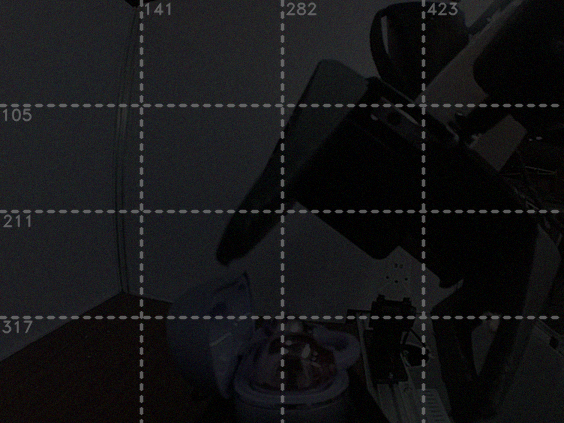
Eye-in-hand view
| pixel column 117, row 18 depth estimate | 0.667 m |
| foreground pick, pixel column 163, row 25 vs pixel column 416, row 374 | pixel column 416, row 374 |
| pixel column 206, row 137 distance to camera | 0.772 m |
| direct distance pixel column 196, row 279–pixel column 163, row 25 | 0.806 m |
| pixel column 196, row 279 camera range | 0.823 m |
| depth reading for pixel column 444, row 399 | 0.398 m |
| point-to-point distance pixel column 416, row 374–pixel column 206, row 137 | 0.762 m |
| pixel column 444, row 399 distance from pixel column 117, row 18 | 1.260 m |
